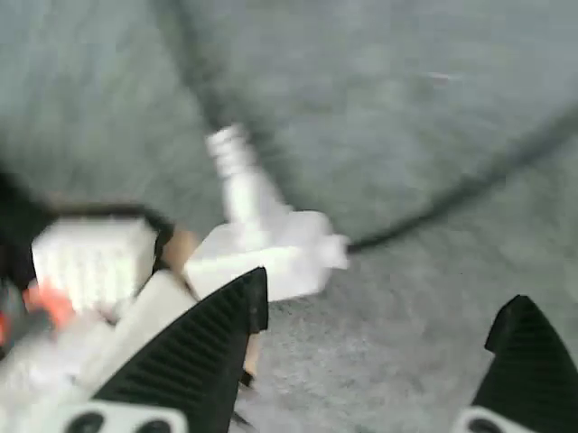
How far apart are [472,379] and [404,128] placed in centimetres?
13.1

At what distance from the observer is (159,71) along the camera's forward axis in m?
0.132

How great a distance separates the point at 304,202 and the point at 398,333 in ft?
0.257

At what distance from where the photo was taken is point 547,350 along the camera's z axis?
0.090 m

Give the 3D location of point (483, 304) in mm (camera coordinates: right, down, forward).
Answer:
(78, 36, 162)

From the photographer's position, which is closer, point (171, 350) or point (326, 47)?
point (171, 350)

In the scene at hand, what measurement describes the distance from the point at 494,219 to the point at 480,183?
16 mm

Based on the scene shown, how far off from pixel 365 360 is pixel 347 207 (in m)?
0.091

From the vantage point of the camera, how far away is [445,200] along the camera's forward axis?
13.8cm

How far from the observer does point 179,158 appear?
151 millimetres

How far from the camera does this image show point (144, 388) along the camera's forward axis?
0.081 metres

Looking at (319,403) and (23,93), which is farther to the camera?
(319,403)

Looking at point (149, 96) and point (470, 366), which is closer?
point (149, 96)

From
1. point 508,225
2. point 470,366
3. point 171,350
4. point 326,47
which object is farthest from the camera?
point 470,366

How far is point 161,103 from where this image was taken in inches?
5.48

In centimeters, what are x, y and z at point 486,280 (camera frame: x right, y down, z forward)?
(7.6, 2.6, 15.4)

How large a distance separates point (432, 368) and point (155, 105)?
16.5 centimetres

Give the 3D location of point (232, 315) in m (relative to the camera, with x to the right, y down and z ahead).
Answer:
(-0.014, 0.027, 0.107)

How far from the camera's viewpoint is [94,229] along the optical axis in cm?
18.1

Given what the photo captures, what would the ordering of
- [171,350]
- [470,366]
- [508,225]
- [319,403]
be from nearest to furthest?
[171,350]
[508,225]
[470,366]
[319,403]

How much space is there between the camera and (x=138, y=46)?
12.9 cm

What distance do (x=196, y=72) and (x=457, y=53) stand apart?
0.077 metres

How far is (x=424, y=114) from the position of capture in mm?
122
